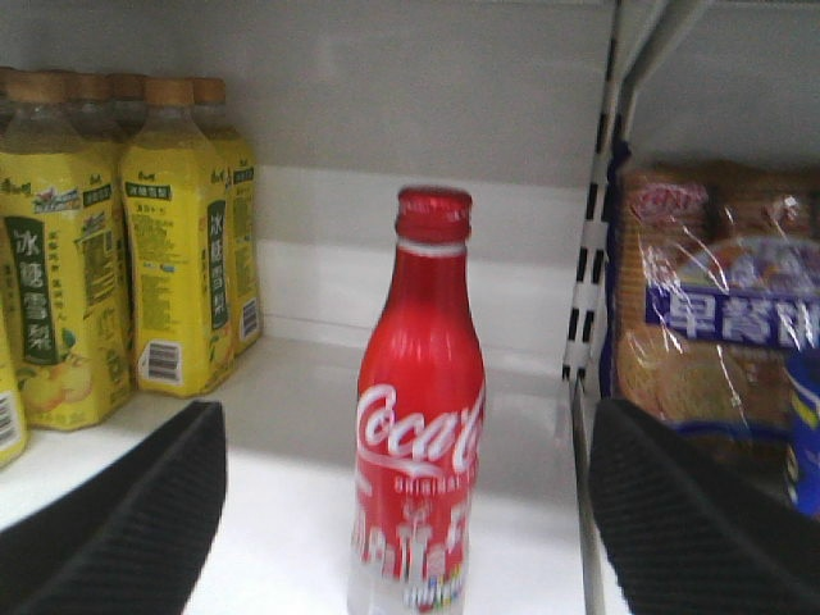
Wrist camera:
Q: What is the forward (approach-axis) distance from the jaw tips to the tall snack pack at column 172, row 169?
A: 30.5 cm
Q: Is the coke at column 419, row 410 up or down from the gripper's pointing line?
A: down
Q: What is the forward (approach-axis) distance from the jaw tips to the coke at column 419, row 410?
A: 10.3 cm
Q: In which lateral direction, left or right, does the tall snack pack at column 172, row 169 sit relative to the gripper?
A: left
